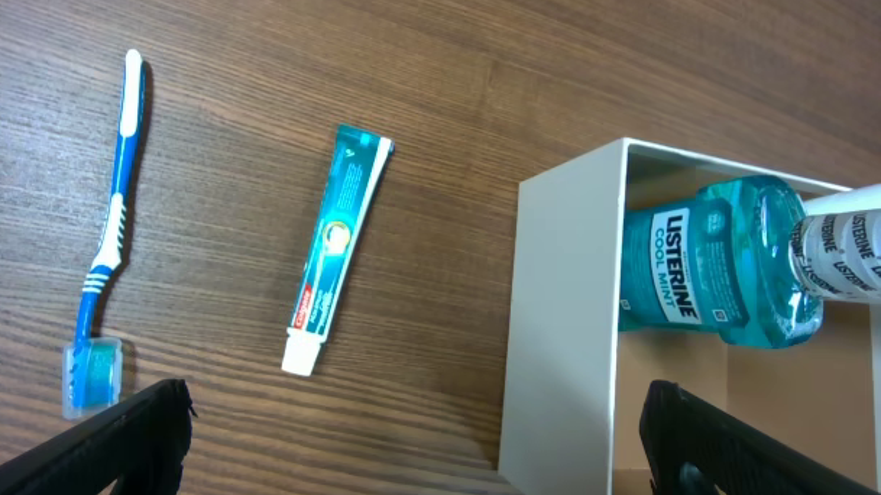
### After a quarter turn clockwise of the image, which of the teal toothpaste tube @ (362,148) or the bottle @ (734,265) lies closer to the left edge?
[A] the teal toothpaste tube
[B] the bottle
[B] the bottle

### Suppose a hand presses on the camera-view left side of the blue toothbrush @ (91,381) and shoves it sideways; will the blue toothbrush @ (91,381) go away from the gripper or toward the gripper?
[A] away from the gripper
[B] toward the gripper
[B] toward the gripper

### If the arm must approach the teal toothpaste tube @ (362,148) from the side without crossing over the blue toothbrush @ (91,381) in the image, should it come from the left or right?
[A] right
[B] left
[A] right

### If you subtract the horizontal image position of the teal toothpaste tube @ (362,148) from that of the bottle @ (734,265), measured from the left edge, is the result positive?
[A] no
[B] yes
[B] yes

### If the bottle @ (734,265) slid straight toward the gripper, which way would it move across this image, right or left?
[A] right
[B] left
[B] left

